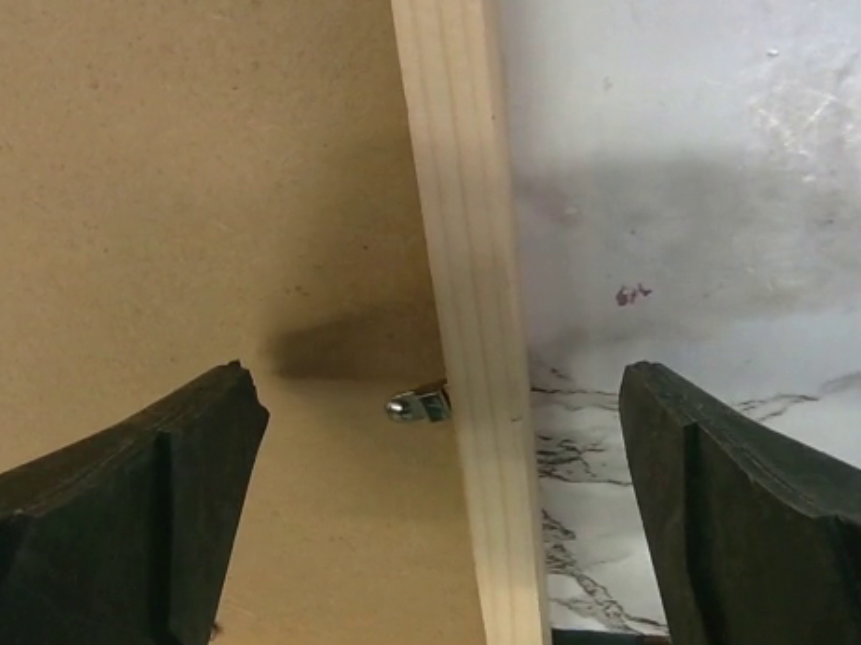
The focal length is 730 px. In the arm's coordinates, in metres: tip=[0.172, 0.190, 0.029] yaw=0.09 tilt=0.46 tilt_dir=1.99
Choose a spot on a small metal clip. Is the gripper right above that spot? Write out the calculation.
Small metal clip: pixel (429, 403)
Spot straight below the gripper: (439, 384)
Offset right in the image ≈ -0.004 m
Offset up in the image ≈ -0.008 m
Image right, in the arm's axes = (cos(yaw), sin(yaw)) = (cos(0.09), sin(0.09)) = (0.996, 0.090)
Image up, in the arm's axes = (-sin(yaw), cos(yaw)) = (-0.090, 0.996)
Move = offset right * image right + offset up * image up = -0.004 * (0.996, 0.090) + (-0.008) * (-0.090, 0.996) = (-0.003, -0.008) m
New position = tip + move = (0.172, 0.190) + (-0.003, -0.008) = (0.169, 0.182) m
Distance to move = sqrt((-0.003)^2 + (-0.008)^2) = 0.009 m
Lined up (within 0.02 m)? 0.009 < 0.02, so yes
